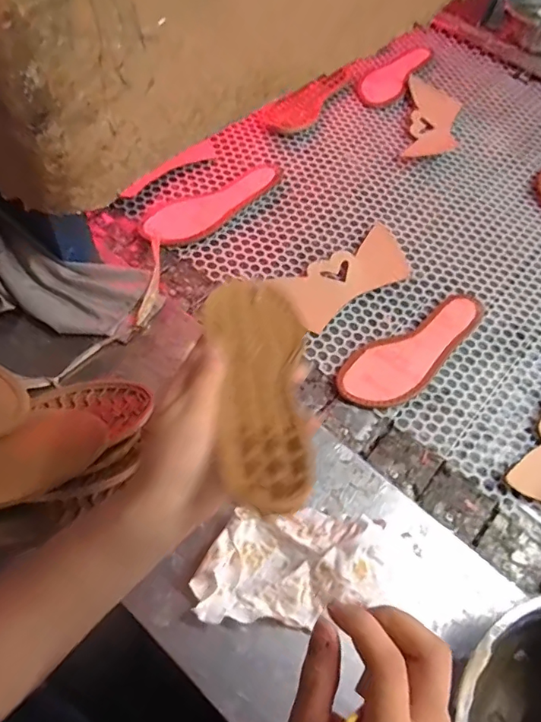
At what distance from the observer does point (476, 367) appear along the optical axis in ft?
1.911

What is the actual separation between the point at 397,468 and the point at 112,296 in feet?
1.158

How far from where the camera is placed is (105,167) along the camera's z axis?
18.01 inches

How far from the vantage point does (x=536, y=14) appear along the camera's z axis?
36.36 inches

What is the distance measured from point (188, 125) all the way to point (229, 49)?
0.081 m

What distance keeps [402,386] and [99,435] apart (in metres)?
0.318

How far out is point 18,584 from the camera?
31.8cm

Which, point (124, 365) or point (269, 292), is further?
point (124, 365)

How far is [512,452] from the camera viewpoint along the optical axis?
0.516 metres

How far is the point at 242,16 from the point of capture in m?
0.471

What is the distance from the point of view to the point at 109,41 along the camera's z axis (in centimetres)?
39.0

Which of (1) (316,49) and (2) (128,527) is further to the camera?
(1) (316,49)

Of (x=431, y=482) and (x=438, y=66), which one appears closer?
(x=431, y=482)

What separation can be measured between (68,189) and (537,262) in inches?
23.35

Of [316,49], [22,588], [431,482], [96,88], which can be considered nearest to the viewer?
[22,588]

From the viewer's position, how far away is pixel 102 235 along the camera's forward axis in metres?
0.635

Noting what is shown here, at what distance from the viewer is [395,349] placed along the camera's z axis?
569 millimetres

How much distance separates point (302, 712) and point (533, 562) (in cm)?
32.8

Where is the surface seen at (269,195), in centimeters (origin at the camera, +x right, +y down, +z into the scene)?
(-0.2, -23.1, 68.8)

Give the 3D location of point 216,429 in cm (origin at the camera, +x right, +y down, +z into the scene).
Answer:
(-3.3, 4.2, 30.3)

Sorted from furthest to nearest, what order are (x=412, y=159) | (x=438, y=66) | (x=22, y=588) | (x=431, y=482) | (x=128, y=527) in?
(x=438, y=66) → (x=412, y=159) → (x=431, y=482) → (x=22, y=588) → (x=128, y=527)

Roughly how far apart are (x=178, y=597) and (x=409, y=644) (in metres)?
0.220

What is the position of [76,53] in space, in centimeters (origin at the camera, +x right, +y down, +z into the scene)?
(-14.7, -23.3, 37.4)
